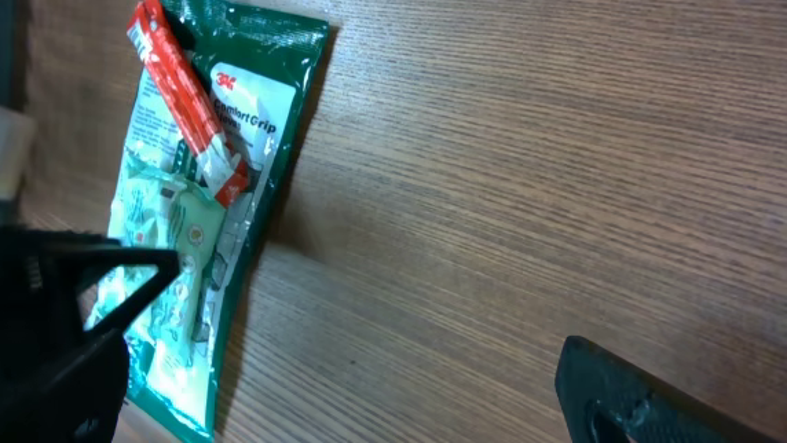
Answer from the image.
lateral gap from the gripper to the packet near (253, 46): 2.1 inches to the left
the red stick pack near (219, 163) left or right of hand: left
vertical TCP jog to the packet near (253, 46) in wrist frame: 1.6 inches up
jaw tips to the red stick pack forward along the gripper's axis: 6.6 inches
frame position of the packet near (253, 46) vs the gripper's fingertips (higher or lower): higher
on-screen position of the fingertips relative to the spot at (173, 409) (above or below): above
